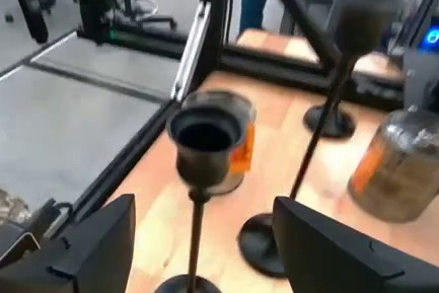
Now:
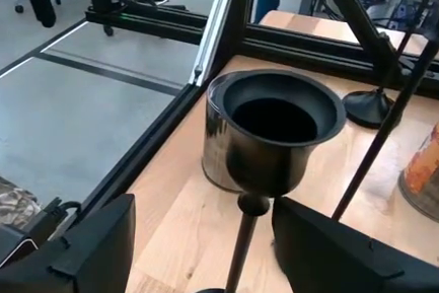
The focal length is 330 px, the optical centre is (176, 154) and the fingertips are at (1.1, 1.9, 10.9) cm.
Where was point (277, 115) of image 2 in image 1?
[209, 134]
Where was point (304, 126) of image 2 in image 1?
[223, 140]
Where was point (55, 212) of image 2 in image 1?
[50, 211]
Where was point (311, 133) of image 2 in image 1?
[226, 145]
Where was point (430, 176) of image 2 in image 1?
[369, 180]
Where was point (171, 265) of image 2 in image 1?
[150, 256]
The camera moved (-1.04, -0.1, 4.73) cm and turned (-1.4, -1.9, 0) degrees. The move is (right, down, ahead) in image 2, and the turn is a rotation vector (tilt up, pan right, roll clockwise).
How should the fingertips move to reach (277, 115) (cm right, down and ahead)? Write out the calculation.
In image 1: (209, 134)
Lens distortion: small
With the camera's turn undone = (209, 134) rotated by (1.4, 1.9, 0) degrees = (220, 126)
Shift in x = 220 - 277 = -57 px
Pixels from centre = 220 - 176 = 44 px
Depth = (focal length * move right - pixels from centre * move ahead) / shift = (330 * (-1.04) - 44 * 4.73) / (-57) = (-343.2 - 208.12) / (-57) = -551.32 / (-57) = 9.7 cm
Right of the camera = (x - centre x) * depth / focal length = (277 - 176) * 9.7 / 330 = 3.0 cm
Down from the camera = (y - centre y) * depth / focal length = (115 - 154) * 9.7 / 330 = -1.1 cm
From the fingertips = (right, down, depth) - fingertips = (3.0, -1.1, 9.7) - (1.1, 1.9, 10.9) = (1.9, -3.0, -1.2) cm
Is that point where the fingertips would close? no
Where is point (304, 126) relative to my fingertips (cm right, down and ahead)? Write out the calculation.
In image 1: (223, 140)
Lens distortion: small
With the camera's turn undone = (223, 140) rotated by (1.4, 1.9, 0) degrees = (234, 132)
Shift in x = 234 - 304 = -70 px
Pixels from centre = 234 - 176 = 58 px
Depth = (focal length * move right - pixels from centre * move ahead) / shift = (330 * (-1.04) - 58 * 4.73) / (-70) = (-343.2 - 274.34) / (-70) = -617.54 / (-70) = 8.8 cm
Right of the camera = (x - centre x) * depth / focal length = (304 - 176) * 8.8 / 330 = 3.4 cm
Down from the camera = (y - centre y) * depth / focal length = (126 - 154) * 8.8 / 330 = -0.7 cm
From the fingertips = (right, down, depth) - fingertips = (3.4, -0.7, 8.8) - (1.1, 1.9, 10.9) = (2.3, -2.6, -2.1) cm
Is that point where the fingertips would close? no
